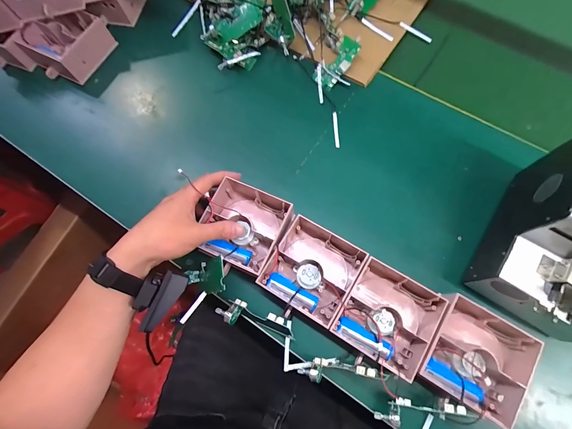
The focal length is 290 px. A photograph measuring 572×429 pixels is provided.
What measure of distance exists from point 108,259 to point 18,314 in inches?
32.22

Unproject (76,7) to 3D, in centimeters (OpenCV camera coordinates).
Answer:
(-35.4, -35.0, 51.0)

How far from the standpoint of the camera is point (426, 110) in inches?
18.41

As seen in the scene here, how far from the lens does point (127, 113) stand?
0.614 metres

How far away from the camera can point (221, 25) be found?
491mm

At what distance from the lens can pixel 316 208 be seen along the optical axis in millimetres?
459

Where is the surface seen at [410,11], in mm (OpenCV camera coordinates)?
(223, -363, 526)

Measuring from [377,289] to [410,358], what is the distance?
0.086 m

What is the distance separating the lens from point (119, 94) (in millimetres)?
553

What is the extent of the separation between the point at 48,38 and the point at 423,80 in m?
0.652

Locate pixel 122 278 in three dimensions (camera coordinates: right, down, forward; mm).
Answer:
(-172, 67, 313)

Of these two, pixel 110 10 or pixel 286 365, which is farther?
pixel 110 10

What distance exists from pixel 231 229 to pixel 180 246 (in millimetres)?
61

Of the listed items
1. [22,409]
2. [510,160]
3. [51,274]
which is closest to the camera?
[22,409]

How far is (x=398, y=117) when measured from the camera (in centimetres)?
47.1

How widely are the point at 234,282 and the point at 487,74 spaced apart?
565 millimetres

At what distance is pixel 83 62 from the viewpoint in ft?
1.664

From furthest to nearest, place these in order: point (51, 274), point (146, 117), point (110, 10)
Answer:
point (51, 274) → point (146, 117) → point (110, 10)

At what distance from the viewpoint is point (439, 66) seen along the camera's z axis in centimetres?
52.3

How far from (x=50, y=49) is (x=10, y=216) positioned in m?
0.799

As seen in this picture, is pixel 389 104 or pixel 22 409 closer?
pixel 22 409

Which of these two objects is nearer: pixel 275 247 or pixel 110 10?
pixel 275 247

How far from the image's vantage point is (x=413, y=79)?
0.515 meters
